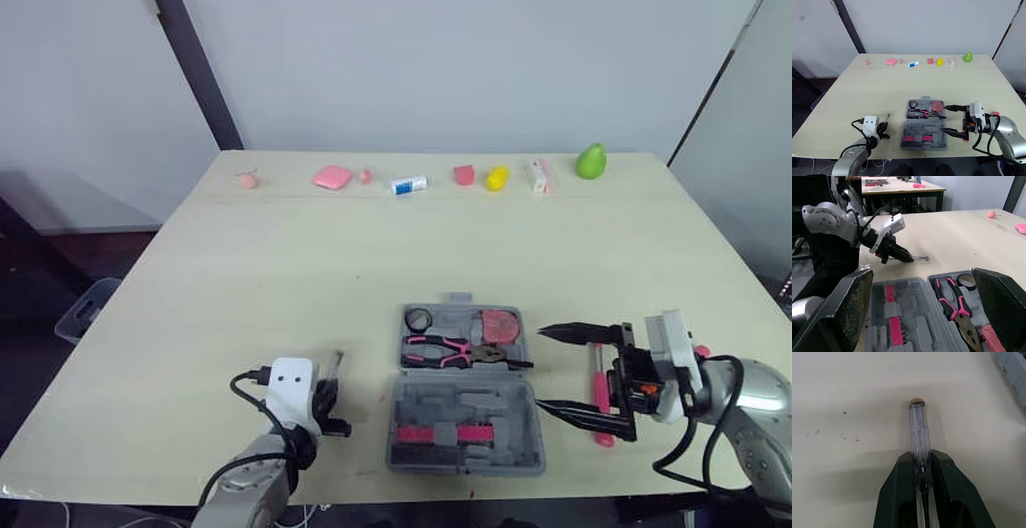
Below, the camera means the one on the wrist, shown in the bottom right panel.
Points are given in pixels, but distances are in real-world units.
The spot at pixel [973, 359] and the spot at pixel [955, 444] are 0.09 m apart.
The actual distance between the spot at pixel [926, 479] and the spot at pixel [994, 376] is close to 0.11 m.
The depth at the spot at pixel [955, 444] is 0.11 m.
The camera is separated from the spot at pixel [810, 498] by 0.09 m.
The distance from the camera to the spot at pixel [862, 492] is 0.09 m.
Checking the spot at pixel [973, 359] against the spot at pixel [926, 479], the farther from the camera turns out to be the spot at pixel [973, 359].
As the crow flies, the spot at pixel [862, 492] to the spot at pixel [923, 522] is 0.04 m.
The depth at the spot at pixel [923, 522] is 0.08 m.
